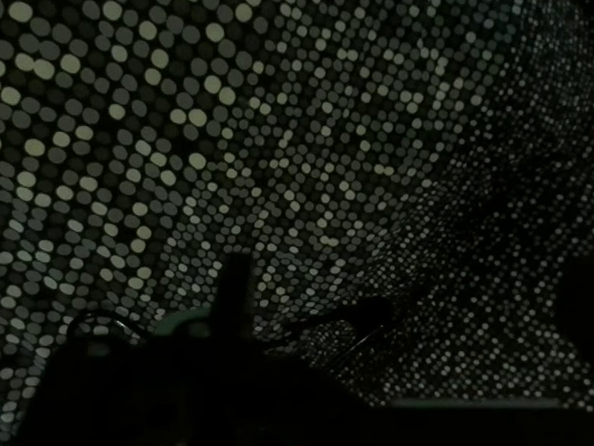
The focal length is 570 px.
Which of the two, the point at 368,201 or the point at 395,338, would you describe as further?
the point at 395,338

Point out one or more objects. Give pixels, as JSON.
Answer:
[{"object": "hanger", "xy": [370, 311]}]

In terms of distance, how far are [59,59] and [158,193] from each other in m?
0.123

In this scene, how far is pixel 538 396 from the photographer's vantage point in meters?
0.453

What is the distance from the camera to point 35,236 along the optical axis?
0.459m

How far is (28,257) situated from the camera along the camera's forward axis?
0.469m

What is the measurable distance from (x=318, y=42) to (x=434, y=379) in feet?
0.978

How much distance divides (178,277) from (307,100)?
192mm

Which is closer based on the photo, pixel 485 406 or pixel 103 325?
pixel 485 406

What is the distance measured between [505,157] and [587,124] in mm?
66

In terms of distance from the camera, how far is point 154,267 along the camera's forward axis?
0.493 meters

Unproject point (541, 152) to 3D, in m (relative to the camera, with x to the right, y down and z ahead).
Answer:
(0.196, -0.057, 0.455)

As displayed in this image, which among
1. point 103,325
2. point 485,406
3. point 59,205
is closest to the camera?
point 485,406

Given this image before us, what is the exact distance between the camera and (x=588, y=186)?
448 millimetres

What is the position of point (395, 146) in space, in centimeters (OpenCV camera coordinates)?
(8.0, -6.3, 46.2)

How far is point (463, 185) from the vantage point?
47.7cm

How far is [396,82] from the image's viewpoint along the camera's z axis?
0.436 meters

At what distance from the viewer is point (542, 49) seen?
0.424 metres
